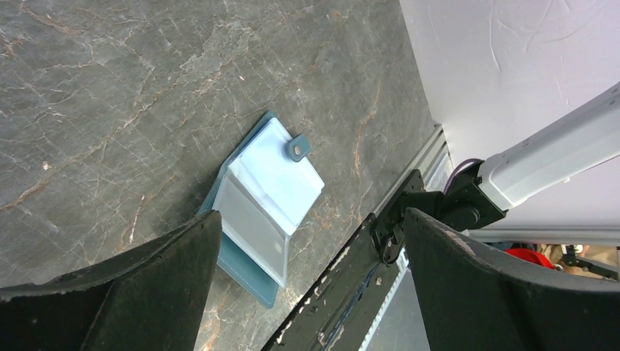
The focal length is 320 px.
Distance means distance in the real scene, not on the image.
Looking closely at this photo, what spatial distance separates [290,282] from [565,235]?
661 millimetres

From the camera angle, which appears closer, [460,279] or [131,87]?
[460,279]

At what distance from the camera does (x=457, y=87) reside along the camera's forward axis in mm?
667

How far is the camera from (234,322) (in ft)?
0.870

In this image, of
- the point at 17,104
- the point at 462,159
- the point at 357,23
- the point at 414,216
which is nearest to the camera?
the point at 414,216

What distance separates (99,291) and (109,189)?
6.58 inches

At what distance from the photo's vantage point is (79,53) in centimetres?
19.9

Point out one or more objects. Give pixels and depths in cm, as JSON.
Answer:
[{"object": "card holder", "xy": [267, 190], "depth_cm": 29.6}]

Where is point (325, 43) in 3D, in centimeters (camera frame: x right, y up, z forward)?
(1.4, 17.2, 40.8)

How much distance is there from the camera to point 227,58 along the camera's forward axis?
287 millimetres

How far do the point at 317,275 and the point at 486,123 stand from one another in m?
0.535

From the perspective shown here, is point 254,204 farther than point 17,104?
Yes

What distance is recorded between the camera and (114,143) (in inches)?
8.26

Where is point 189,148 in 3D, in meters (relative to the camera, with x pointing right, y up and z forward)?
(-0.100, 0.022, 0.251)

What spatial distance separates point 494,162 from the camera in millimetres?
399

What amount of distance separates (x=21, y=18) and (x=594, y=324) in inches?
10.78

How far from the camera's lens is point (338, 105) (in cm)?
41.6

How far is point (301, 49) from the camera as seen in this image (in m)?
0.370
